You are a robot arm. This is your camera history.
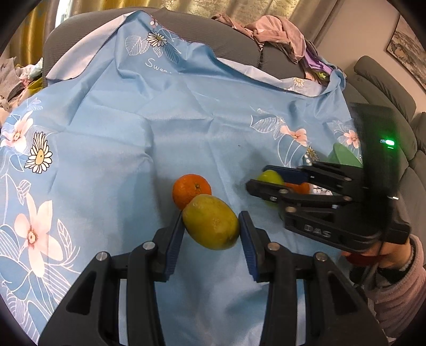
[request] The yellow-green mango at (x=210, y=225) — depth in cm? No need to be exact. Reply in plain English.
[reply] The depth of the yellow-green mango at (x=210, y=225) is 10 cm.
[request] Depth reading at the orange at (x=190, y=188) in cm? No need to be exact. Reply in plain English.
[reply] The orange at (x=190, y=188) sits 16 cm from the camera.
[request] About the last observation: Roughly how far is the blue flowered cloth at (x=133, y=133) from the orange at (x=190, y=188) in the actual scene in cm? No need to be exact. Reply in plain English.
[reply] The vector from the blue flowered cloth at (x=133, y=133) to the orange at (x=190, y=188) has a length of 10 cm.
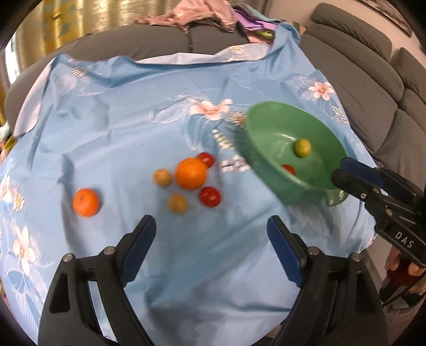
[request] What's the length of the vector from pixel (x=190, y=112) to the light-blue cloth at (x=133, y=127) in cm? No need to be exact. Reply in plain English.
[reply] Taking depth into account, pixel (x=190, y=112) and the light-blue cloth at (x=133, y=127) are 12 cm apart.
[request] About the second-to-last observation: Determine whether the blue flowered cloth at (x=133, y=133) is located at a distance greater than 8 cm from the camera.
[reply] yes
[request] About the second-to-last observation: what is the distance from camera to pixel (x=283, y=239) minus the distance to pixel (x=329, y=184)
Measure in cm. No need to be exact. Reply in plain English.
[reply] The difference in camera distance, pixel (x=283, y=239) minus pixel (x=329, y=184), is 4 cm.
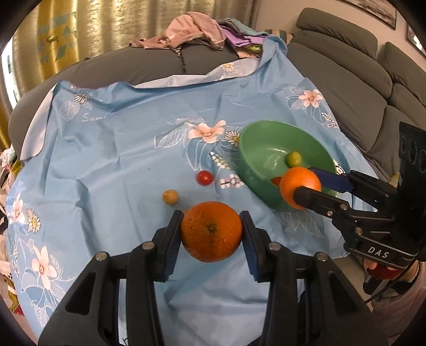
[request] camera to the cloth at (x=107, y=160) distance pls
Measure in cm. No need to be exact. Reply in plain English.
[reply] The camera's distance to the cloth at (x=107, y=160) comes out to 28 cm.
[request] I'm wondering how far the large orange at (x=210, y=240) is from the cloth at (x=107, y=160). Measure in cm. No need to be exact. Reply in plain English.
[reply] Between the cloth at (x=107, y=160) and the large orange at (x=210, y=240), the distance is 29 cm.
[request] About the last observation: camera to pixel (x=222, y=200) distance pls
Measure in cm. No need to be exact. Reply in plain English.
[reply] Pixel (x=222, y=200) lies at roughly 28 cm from the camera.
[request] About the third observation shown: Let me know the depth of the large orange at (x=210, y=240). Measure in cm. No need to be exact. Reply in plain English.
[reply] The scene depth at the large orange at (x=210, y=240) is 9 cm.
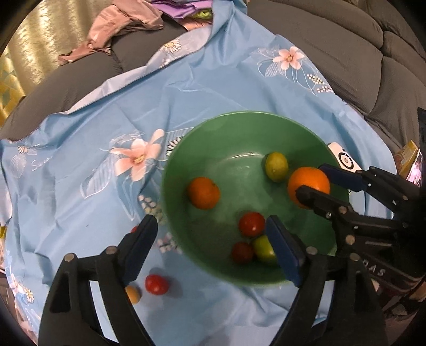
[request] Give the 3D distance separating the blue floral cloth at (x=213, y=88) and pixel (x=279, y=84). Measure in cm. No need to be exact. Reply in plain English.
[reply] Measured point to point, the blue floral cloth at (x=213, y=88) and pixel (x=279, y=84) are 21 cm apart.
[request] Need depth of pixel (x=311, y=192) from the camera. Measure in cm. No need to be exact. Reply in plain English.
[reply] Seen from the camera, pixel (x=311, y=192) lies at a depth of 12 cm.
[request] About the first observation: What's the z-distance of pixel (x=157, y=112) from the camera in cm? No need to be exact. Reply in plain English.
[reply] The distance between the lens and pixel (x=157, y=112) is 21 cm.
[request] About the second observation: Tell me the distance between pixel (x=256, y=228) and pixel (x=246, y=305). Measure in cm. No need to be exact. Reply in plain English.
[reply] A straight line from pixel (x=256, y=228) to pixel (x=246, y=305) would be 10 cm long.
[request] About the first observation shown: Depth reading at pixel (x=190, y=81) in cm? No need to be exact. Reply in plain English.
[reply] The distance from the camera to pixel (x=190, y=81) is 37 cm.
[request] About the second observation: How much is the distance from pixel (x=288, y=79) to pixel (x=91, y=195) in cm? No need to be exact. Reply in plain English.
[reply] The 3D distance between pixel (x=288, y=79) and pixel (x=91, y=195) comes to 77 cm.
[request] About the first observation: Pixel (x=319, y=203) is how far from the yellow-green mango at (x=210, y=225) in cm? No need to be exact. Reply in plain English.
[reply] The yellow-green mango at (x=210, y=225) and pixel (x=319, y=203) are 9 cm apart.
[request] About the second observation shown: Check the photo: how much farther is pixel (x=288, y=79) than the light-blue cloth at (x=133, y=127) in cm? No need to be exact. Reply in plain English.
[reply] The depth gap between the light-blue cloth at (x=133, y=127) and the farther pixel (x=288, y=79) is 30 cm.
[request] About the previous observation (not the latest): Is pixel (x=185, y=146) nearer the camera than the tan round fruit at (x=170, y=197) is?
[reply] no
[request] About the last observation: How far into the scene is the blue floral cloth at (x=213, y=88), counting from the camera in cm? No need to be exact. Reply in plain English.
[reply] The camera's distance to the blue floral cloth at (x=213, y=88) comes out to 38 cm.
